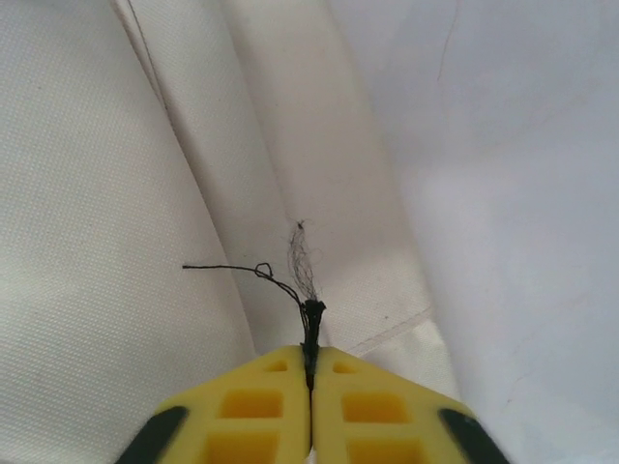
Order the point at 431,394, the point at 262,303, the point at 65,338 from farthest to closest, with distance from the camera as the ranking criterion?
the point at 262,303 > the point at 65,338 > the point at 431,394

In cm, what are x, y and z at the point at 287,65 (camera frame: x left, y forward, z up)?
(0.9, 18.9, 8.3)

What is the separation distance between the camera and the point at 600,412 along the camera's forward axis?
191 mm

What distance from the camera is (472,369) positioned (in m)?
0.189

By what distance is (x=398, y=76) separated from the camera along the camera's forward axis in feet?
0.643

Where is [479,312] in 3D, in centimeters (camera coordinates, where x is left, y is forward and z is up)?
(-8.8, 19.1, -4.2)

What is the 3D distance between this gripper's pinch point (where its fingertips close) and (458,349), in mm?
125

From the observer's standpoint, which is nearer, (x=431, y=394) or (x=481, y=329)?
(x=431, y=394)

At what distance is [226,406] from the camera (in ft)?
0.224

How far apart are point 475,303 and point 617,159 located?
10.8 cm

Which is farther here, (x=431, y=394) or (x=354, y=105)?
(x=354, y=105)

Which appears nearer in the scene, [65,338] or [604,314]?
[65,338]

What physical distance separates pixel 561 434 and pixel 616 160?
0.473 feet

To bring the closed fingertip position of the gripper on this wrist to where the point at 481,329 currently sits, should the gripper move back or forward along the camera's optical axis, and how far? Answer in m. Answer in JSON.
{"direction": "forward", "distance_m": 0.097}

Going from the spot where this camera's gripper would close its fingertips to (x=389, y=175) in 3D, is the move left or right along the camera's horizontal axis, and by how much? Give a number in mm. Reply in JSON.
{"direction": "right", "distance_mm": 40}

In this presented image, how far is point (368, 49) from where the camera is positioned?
19.6 cm

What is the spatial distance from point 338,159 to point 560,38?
0.139m

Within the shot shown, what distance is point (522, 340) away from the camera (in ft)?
0.627

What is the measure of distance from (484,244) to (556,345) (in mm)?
64

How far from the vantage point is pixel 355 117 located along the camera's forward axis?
0.616 feet

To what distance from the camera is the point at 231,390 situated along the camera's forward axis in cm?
7.0

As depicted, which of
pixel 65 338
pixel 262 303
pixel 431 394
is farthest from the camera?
pixel 262 303

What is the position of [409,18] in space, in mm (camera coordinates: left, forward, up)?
(-54, 198, 111)

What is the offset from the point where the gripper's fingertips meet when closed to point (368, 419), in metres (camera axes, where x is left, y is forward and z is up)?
(-0.010, -0.022, -0.002)

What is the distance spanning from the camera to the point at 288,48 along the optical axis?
0.629 ft

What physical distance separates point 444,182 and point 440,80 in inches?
2.11

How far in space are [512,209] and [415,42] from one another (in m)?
0.101
